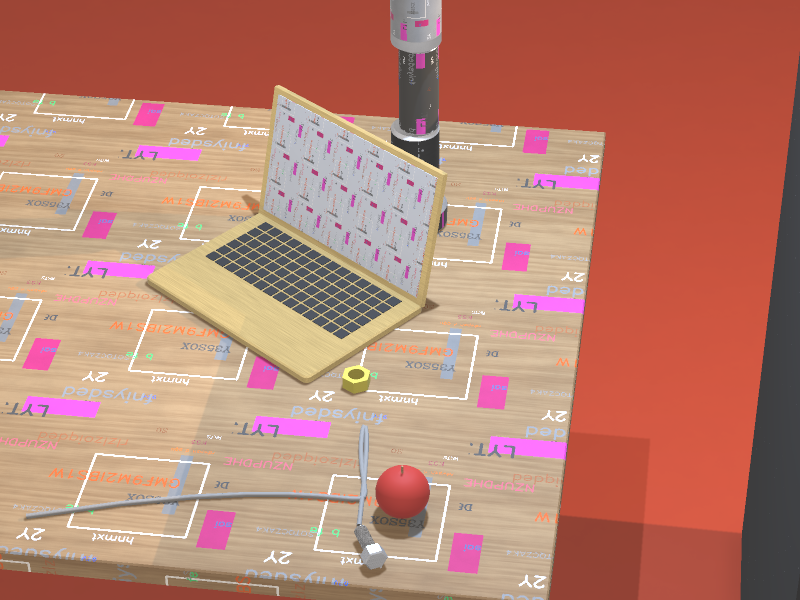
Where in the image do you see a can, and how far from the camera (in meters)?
[419,92], 2.789 meters

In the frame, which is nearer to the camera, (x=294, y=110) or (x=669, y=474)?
(x=294, y=110)

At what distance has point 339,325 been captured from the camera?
2.743 meters

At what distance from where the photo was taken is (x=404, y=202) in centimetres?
274.7

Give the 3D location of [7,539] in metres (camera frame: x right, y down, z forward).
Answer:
(-0.452, 0.276, 2.446)

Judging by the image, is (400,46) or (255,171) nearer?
(400,46)

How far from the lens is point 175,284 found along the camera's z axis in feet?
9.245

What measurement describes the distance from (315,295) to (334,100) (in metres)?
1.954

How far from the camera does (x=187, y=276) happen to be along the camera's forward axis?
2832 millimetres

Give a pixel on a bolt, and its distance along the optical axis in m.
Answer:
(370, 549), 2.392 m

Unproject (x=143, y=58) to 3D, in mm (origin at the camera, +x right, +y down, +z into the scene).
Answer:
(-586, -552, 4851)

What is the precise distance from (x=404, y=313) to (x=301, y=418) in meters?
0.234

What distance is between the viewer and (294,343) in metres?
2.714

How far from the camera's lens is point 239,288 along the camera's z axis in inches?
110.60

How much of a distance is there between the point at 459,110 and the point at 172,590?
5.121 ft

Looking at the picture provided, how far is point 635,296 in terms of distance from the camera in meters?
4.112

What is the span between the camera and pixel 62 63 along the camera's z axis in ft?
15.867

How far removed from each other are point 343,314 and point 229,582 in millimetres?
480

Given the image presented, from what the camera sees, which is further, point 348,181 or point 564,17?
point 564,17
